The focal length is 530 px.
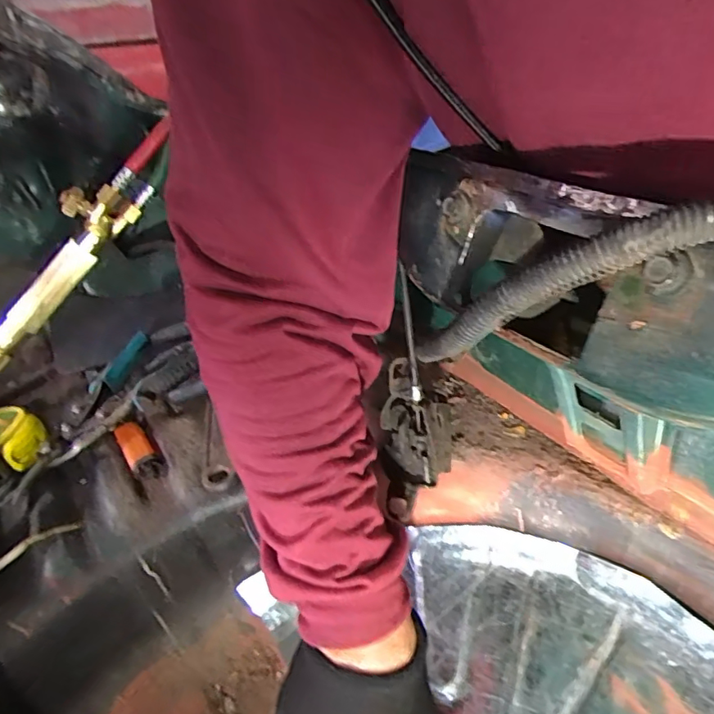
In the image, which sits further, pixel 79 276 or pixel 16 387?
pixel 16 387

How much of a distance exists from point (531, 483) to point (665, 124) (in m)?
0.300

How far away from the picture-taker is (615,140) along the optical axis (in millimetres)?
201

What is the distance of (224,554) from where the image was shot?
47.6cm

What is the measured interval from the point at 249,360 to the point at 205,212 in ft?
0.276

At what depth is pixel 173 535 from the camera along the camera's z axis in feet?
1.450

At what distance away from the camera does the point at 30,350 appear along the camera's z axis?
613mm

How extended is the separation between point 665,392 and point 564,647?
0.997 feet

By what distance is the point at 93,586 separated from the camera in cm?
41.1

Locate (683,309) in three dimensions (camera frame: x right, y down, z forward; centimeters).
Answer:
(10.9, -1.6, 17.5)

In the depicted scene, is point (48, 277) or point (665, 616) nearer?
point (665, 616)

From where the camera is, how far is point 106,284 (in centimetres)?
69.9

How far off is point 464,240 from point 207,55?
0.443ft

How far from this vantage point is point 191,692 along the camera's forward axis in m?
0.454

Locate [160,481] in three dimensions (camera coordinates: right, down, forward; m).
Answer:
(-0.170, 0.109, 0.462)

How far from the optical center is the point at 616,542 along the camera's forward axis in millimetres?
399

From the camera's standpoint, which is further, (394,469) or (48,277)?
(48,277)

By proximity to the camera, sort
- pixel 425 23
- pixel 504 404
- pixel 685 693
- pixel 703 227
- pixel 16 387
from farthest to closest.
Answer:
pixel 16 387, pixel 504 404, pixel 685 693, pixel 425 23, pixel 703 227

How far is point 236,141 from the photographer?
0.787 ft

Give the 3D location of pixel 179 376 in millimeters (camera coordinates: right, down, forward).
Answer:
(-176, 20, 529)

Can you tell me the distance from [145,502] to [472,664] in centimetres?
29.5

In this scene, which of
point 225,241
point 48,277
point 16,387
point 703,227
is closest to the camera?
point 703,227

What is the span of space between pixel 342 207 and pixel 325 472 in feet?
0.503
